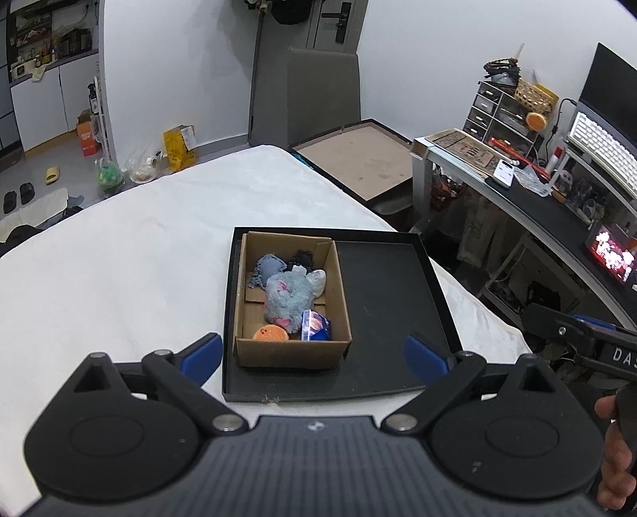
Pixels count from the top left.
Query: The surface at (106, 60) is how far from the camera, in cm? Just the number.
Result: 88.7
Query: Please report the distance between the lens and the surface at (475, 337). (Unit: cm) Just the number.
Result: 51.0
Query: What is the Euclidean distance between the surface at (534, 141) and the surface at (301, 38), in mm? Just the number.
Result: 1157
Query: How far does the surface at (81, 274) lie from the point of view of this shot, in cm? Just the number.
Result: 46.8
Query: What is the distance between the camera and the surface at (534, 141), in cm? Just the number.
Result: 59.5
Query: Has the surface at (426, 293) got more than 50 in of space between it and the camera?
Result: No
